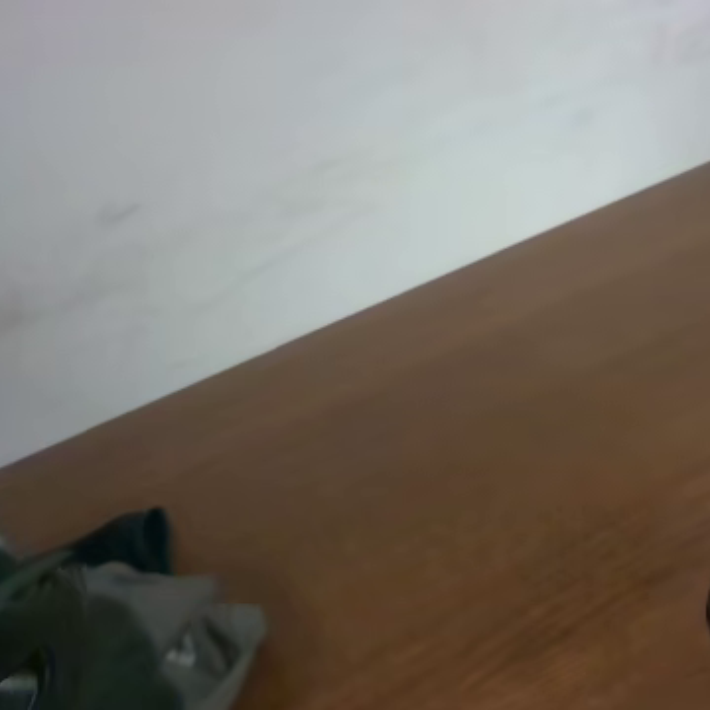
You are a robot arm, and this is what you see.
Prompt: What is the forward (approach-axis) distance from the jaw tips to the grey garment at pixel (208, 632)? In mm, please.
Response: around 143 mm

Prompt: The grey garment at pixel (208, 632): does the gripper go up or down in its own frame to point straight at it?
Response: down

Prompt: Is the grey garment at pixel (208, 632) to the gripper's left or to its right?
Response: left

